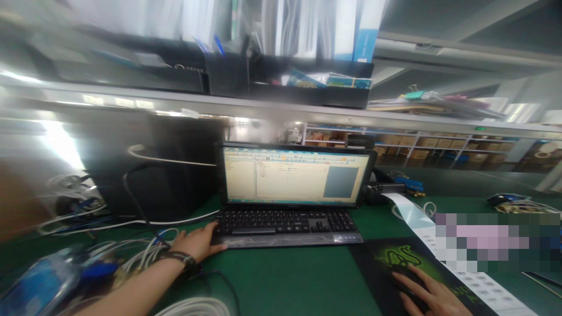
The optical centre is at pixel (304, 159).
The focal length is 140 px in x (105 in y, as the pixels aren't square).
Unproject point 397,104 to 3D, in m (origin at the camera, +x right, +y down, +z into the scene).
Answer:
(0.218, -0.171, 0.326)

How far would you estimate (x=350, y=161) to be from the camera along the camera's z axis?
0.410 m

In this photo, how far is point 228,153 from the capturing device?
379 mm

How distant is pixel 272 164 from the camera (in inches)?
15.67

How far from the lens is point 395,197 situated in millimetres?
569

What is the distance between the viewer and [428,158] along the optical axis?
20.504 ft

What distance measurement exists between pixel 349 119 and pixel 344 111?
0.034 m

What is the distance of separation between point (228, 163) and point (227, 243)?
274mm

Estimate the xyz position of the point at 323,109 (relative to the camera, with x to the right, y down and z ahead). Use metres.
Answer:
(0.045, -0.158, 0.334)

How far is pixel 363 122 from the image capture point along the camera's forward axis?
1.221 feet

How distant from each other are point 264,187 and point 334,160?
0.786 feet

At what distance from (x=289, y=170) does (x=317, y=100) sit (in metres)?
0.252

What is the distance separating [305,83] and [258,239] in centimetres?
51.7

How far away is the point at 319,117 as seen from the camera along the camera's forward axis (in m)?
0.359

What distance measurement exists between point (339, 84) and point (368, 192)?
0.529m

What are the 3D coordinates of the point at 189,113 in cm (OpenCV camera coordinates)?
(-26.3, -14.1, 32.0)

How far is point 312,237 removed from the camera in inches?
15.21

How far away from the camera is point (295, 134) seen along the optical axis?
1060 mm
